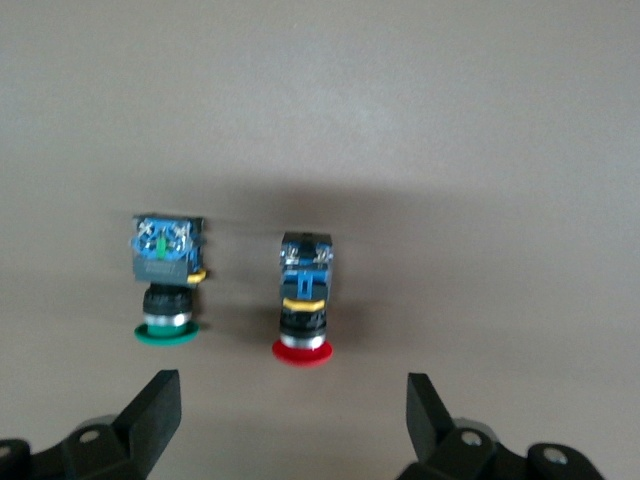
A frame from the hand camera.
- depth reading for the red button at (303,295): 22.2 cm
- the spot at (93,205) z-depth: 24.6 cm
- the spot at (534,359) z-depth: 26.4 cm
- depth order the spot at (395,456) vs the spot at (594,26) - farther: The spot at (395,456)
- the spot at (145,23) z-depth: 22.4 cm
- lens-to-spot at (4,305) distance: 26.2 cm
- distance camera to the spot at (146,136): 23.7 cm
